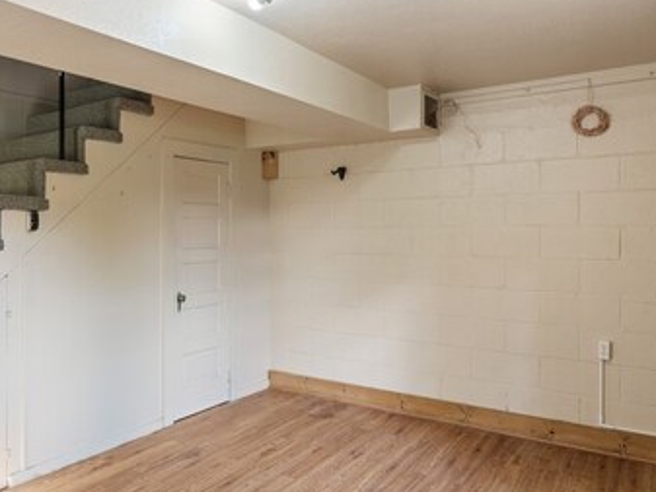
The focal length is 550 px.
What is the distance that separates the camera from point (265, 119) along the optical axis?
11.2ft

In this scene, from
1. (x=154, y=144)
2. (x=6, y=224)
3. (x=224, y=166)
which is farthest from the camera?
(x=224, y=166)

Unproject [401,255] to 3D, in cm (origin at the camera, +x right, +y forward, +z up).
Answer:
(53, 445, -7)

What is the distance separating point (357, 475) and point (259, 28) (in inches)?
99.0

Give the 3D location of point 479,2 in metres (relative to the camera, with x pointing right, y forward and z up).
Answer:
(0.64, 2.53, 1.07)

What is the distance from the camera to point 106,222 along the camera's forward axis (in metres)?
3.34

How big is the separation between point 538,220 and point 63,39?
10.6 feet

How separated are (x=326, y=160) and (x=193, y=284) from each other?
1.56 metres

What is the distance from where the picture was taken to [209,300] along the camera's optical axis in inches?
169

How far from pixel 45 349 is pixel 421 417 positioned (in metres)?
2.78

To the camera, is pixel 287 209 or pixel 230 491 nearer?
pixel 230 491

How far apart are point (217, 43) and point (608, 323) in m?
3.00

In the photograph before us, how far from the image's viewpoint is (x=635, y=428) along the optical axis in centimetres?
380

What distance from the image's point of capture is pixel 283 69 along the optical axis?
2.79 m

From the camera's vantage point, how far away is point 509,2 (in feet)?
8.39

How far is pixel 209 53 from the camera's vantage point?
7.51 feet

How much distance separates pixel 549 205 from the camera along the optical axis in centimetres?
398

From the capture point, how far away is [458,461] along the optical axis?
3592mm

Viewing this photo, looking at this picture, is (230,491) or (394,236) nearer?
(230,491)

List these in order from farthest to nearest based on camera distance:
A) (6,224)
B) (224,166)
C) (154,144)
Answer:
(224,166) > (154,144) > (6,224)

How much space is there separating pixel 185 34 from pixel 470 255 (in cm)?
275

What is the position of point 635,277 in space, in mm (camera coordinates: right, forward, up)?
(1827, 3775, -183)

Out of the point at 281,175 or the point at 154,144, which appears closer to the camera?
the point at 154,144
